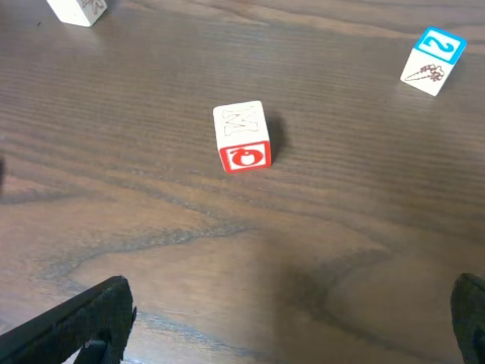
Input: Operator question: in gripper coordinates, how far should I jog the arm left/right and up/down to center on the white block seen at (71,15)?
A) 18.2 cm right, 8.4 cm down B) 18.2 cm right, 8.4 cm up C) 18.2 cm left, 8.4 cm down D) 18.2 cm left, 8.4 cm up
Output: D) 18.2 cm left, 8.4 cm up
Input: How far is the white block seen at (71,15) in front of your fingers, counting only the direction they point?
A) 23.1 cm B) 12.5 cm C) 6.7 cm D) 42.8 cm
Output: A) 23.1 cm
